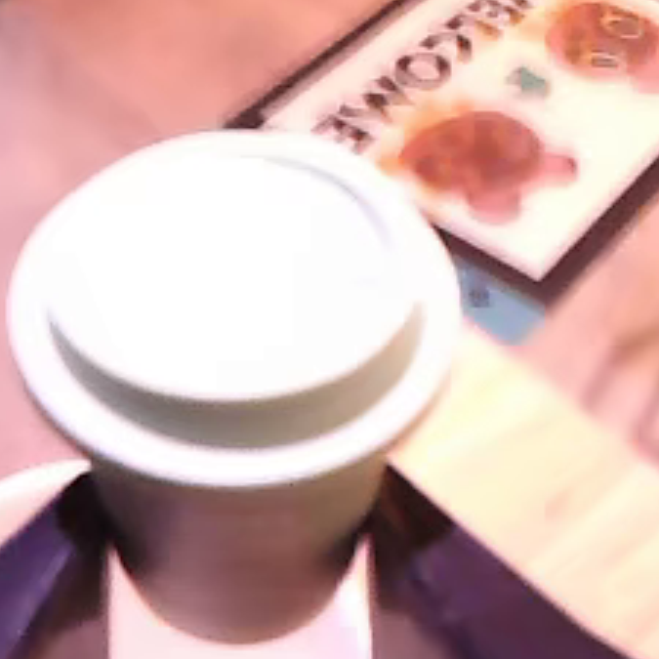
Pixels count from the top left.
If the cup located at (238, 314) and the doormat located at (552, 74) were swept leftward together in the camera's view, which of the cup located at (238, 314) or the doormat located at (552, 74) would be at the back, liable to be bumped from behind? the doormat
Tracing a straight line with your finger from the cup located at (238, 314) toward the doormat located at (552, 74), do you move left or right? right
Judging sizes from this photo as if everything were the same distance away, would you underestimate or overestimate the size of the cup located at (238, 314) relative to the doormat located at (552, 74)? overestimate
